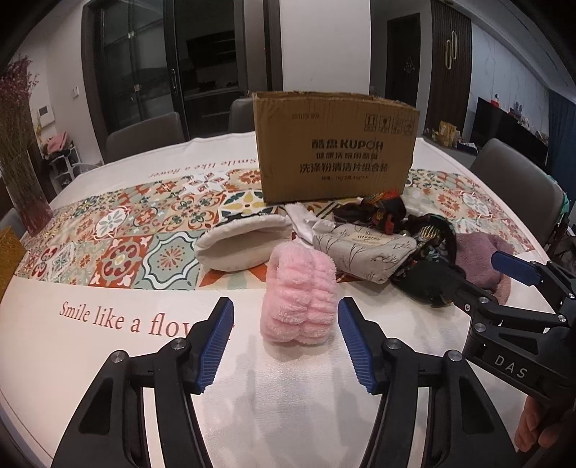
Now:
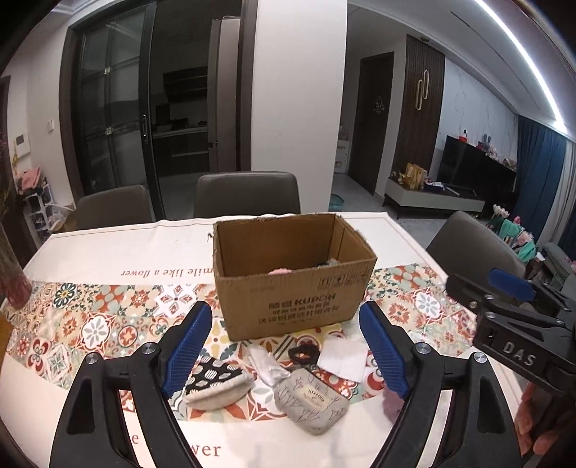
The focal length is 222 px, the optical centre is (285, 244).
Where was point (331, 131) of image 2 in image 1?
[362, 77]
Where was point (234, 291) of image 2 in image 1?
[275, 116]
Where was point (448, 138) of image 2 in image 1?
[480, 100]
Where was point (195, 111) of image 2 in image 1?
[223, 74]
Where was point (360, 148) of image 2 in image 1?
hidden
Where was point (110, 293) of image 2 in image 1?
[135, 191]
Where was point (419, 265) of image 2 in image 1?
[461, 175]
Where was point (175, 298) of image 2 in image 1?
[205, 181]
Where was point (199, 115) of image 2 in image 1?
[227, 77]
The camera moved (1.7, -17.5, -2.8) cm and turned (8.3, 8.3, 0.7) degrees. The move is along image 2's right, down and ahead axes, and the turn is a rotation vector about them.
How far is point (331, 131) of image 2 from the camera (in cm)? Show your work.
In image 1: (362, 77)
Lens distortion: too large to triangulate
Depth: about 134.4 cm
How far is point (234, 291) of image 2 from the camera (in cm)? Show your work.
In image 1: (275, 116)
Lens distortion: too large to triangulate
Depth: about 27.0 cm
